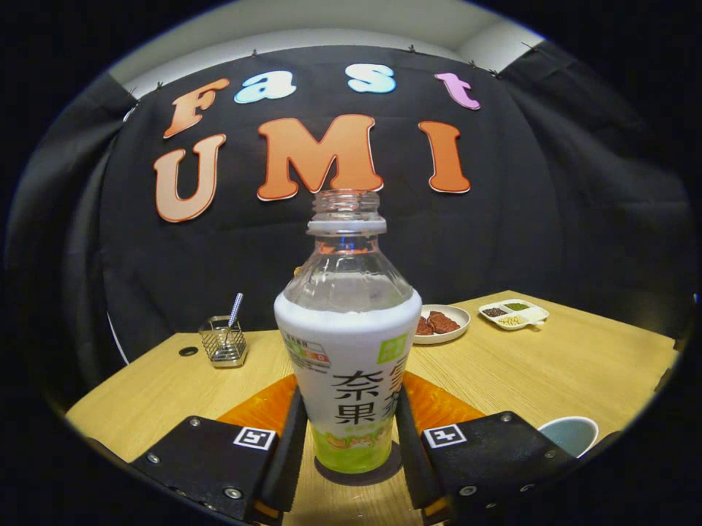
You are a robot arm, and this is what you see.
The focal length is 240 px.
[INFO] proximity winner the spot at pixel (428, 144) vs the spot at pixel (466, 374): The spot at pixel (466, 374)
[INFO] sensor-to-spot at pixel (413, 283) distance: 658 millimetres
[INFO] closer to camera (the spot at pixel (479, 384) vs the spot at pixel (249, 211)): The spot at pixel (479, 384)
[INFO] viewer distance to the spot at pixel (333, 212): 89 millimetres
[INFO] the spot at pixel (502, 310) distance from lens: 503 millimetres
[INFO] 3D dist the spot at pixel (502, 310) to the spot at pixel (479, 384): 314 millimetres
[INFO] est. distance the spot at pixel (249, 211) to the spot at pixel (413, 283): 504 millimetres
